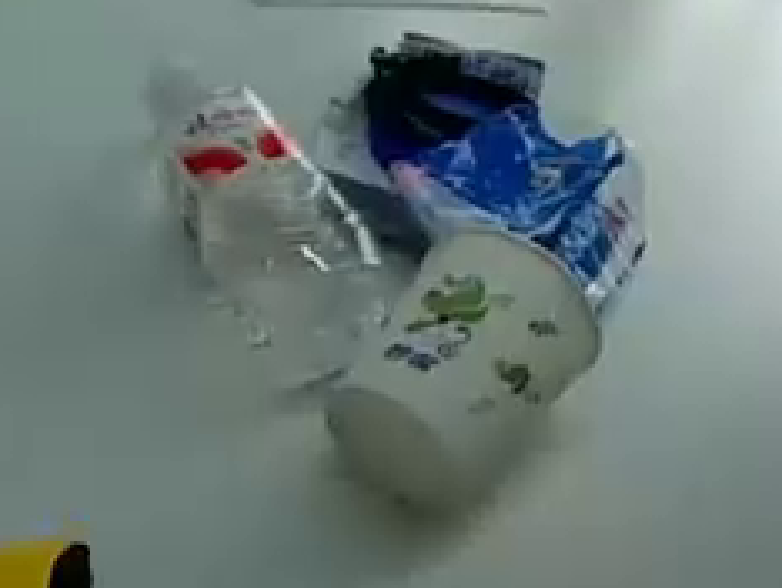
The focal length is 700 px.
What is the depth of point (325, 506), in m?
0.214
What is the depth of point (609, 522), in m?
0.241
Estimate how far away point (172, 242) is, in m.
0.282
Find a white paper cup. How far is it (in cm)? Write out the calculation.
Position in the image: (489, 332)
Edge pixels: (366, 479), (553, 257)
Span in the image = sqrt((553 - 366)^2 + (479 - 257)^2) = 290 px
Actual span ≈ 9.9 cm
Distance = focal length * actual span / span in the image = 700 * 9.9 / 290 = 23.9 cm
